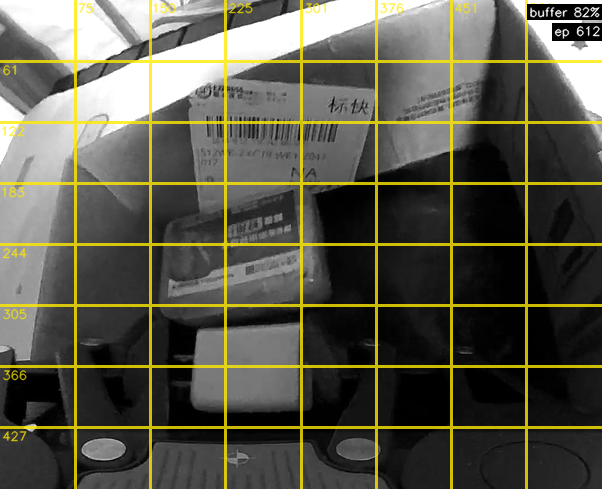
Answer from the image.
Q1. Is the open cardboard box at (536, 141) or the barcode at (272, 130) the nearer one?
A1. open cardboard box

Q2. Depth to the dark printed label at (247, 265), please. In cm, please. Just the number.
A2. 19.1

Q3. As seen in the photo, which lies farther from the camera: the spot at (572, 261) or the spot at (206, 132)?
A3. spot at (206, 132)

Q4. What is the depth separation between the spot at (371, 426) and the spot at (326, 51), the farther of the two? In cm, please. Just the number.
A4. 8.3

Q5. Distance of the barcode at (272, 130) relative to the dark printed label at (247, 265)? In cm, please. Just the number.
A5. 6.0

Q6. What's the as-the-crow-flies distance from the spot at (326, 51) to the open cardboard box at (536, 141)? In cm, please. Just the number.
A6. 8.4

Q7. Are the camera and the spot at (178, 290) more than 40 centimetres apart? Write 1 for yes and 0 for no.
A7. 0

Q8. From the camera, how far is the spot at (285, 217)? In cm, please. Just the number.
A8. 19.5

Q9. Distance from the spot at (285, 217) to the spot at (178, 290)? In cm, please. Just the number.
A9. 6.0

